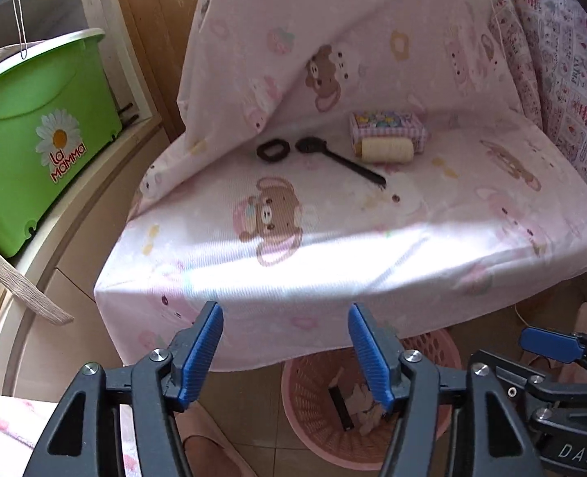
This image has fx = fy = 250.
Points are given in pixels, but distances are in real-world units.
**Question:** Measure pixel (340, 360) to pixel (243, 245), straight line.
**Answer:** around 41.3 cm

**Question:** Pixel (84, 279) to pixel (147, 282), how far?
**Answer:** around 24.8 cm

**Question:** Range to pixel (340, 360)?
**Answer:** around 47.3 cm

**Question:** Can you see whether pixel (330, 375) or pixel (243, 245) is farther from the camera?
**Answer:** pixel (330, 375)

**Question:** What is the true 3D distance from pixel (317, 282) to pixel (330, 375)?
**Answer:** around 41.4 cm

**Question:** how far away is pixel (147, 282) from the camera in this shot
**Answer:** around 16.1 cm

